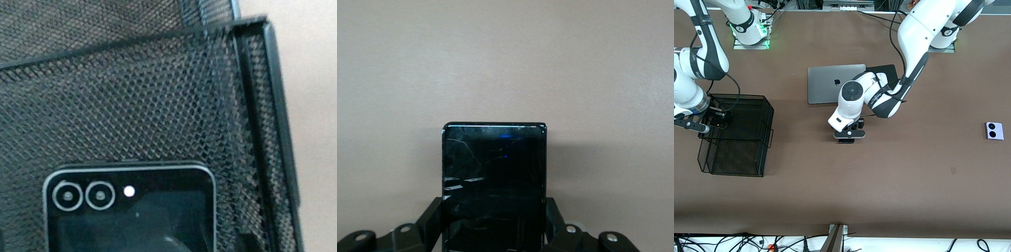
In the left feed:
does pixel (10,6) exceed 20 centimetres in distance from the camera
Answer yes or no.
yes
